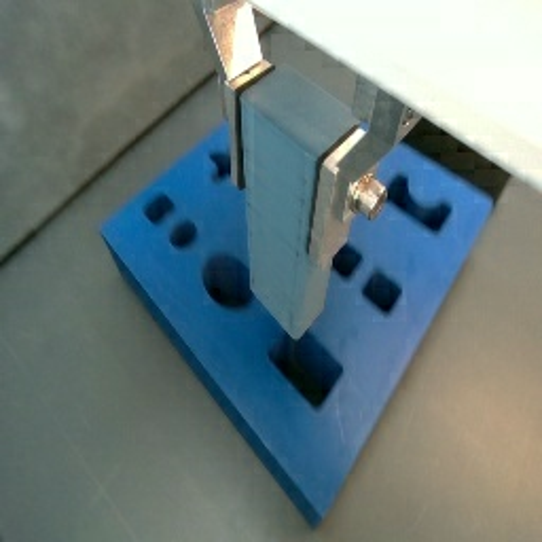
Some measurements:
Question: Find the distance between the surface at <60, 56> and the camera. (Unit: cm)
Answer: roughly 34.6 centimeters

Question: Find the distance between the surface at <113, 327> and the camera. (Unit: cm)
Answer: roughly 28.2 centimeters

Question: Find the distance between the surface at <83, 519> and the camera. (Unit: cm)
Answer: roughly 21.6 centimeters

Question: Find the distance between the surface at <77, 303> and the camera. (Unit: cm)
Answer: roughly 29.4 centimeters

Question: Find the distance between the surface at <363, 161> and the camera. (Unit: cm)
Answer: roughly 11.0 centimeters

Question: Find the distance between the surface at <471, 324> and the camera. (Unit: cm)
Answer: roughly 27.0 centimeters

